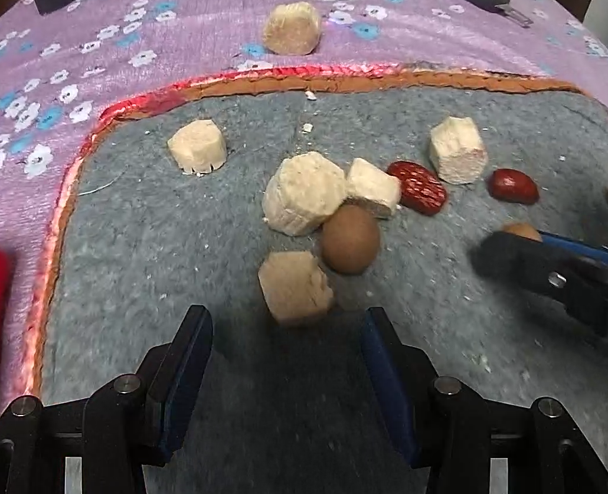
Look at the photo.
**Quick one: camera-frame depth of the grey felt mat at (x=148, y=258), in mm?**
141

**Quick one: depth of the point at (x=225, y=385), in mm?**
119

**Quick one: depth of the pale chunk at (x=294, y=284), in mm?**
124

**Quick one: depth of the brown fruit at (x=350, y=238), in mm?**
132

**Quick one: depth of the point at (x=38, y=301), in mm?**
126

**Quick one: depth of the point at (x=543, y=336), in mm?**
132

